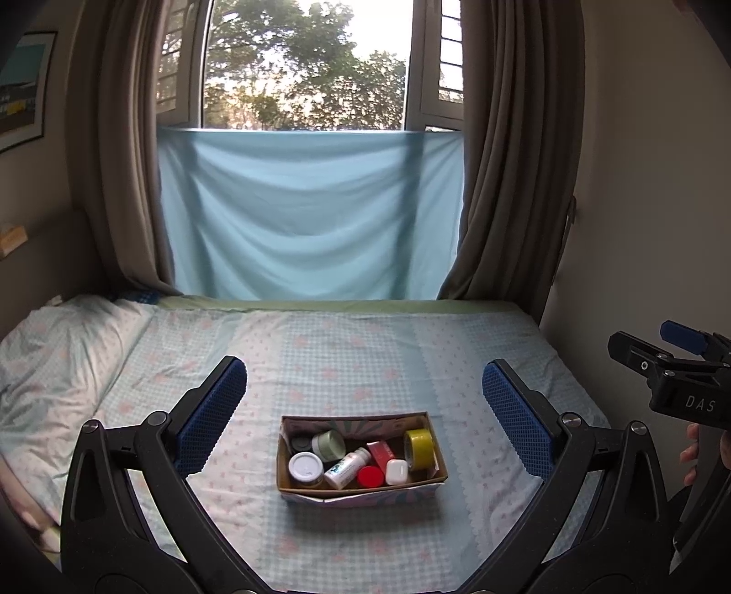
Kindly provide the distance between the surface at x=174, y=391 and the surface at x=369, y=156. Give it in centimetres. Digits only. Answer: 104.2
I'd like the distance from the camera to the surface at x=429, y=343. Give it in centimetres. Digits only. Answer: 87.4
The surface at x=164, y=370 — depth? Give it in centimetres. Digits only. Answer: 66.7
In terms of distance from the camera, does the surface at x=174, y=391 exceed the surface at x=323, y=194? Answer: no
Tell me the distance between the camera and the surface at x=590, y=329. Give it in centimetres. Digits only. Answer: 80.0
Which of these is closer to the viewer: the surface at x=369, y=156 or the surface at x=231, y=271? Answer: surface at x=369, y=156
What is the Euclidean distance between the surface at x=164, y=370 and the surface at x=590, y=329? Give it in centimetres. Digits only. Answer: 147.1
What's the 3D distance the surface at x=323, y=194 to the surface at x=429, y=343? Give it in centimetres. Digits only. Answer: 68.0
